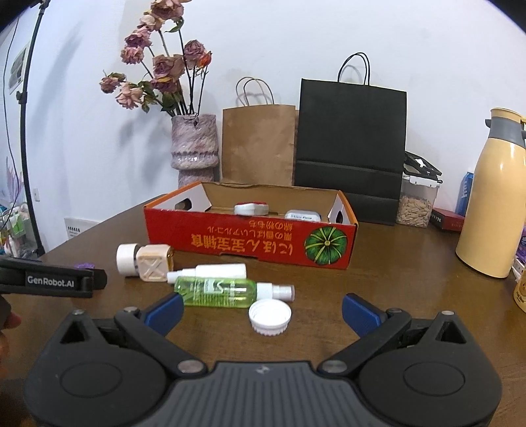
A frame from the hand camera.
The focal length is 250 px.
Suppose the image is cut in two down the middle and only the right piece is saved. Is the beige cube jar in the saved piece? No.
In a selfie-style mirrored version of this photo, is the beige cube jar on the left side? No.
